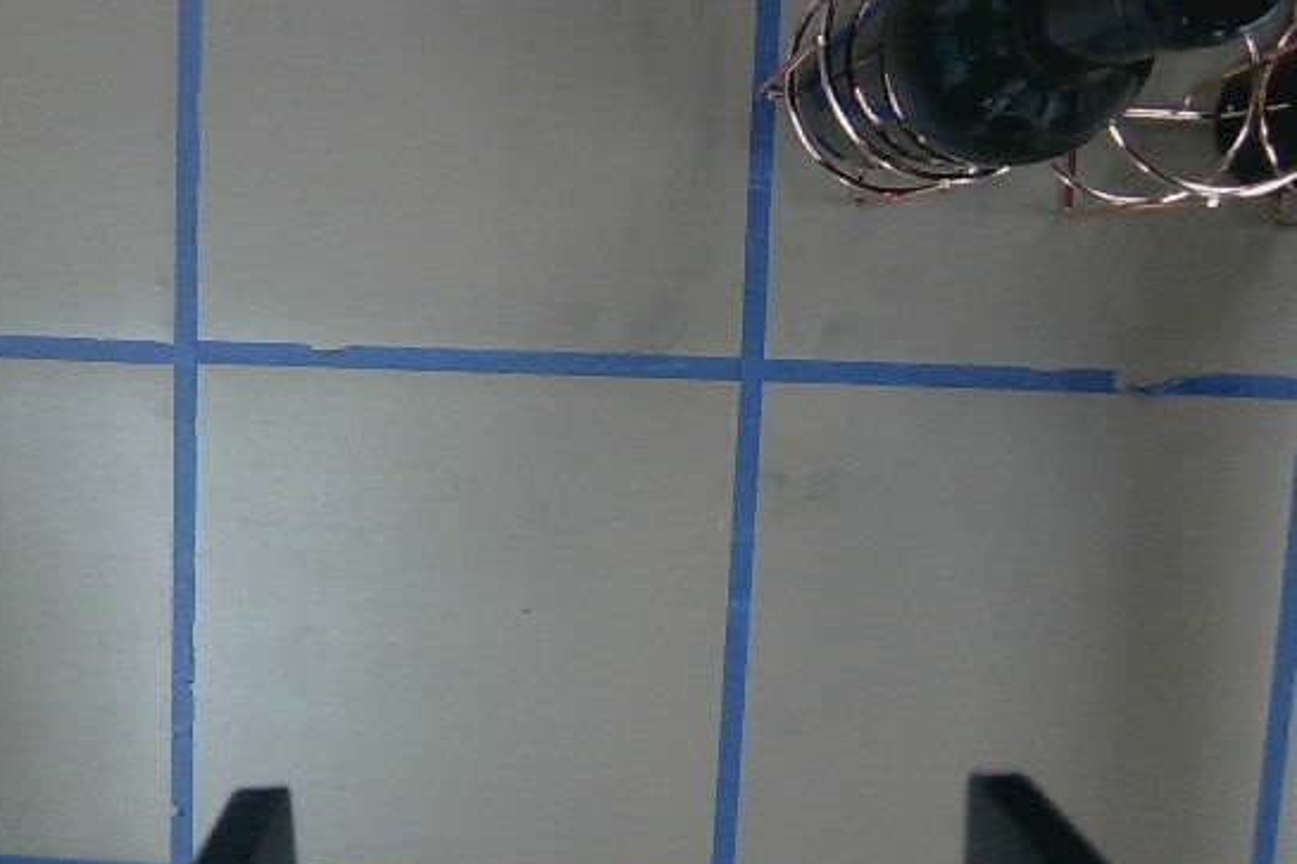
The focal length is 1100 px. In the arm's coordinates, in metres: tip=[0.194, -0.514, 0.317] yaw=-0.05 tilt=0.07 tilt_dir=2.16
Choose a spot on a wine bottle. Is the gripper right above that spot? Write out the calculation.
Wine bottle: pixel (1003, 51)
Spot straight below the gripper: (600, 502)
Gap right in the picture ≈ 0.103 m
Gap up in the picture ≈ 0.141 m
Picture right, in the arm's axes = (cos(yaw), sin(yaw)) = (cos(-0.05), sin(-0.05)) = (0.999, -0.050)
Picture up, in the arm's axes = (-sin(yaw), cos(yaw)) = (0.050, 0.999)
Move = gap right × picture right + gap up × picture up = 0.103 × (0.999, -0.050) + 0.141 × (0.050, 0.999) = (0.110, 0.136) m
Target = tip + move = (0.194, -0.514) + (0.110, 0.136) = (0.304, -0.378) m
Distance to move = √(0.110² + 0.136²) = 0.175 m
Lined up (within 0.02 m)? 0.175 ≥ 0.02, so no
